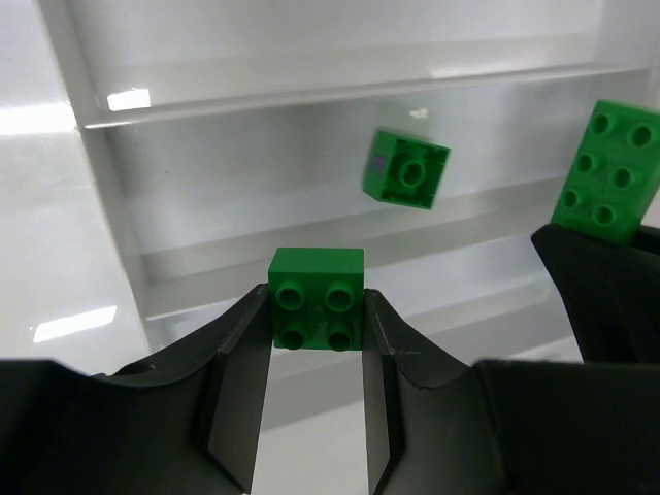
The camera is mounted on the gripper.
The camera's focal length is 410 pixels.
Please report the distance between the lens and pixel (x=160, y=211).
186 millimetres.
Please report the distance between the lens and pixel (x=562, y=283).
179 millimetres.
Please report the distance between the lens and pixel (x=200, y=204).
191 millimetres.
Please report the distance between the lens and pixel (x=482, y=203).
244 millimetres.
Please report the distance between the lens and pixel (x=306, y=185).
204 millimetres.
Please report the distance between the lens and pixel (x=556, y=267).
180 millimetres.
